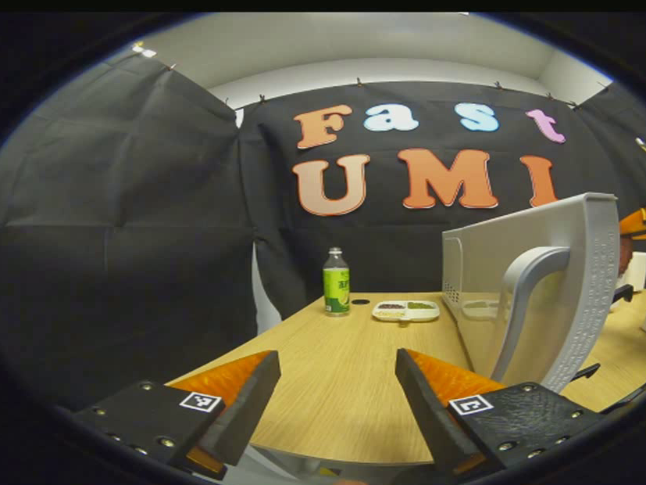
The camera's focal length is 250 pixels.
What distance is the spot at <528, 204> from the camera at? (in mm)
774
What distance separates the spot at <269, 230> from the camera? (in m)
1.134
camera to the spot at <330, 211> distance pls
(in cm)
103.3
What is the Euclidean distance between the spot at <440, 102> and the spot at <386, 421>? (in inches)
52.6
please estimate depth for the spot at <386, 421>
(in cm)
18.0
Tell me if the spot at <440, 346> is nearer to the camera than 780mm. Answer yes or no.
yes
